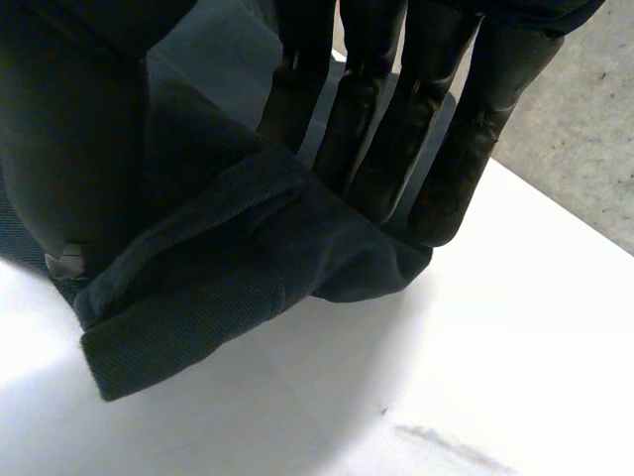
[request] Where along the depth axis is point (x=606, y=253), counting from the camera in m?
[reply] 0.418 m.
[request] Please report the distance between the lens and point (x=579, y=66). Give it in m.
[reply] 0.492 m.
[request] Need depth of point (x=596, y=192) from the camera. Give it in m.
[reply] 0.497 m.
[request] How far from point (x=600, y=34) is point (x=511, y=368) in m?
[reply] 0.510 m.
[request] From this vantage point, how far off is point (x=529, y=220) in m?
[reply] 0.369 m.
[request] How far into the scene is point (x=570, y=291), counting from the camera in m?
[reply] 0.264 m.
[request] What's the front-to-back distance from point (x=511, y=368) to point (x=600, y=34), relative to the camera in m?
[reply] 0.311 m.
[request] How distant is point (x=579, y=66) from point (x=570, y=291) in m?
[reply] 0.377 m.
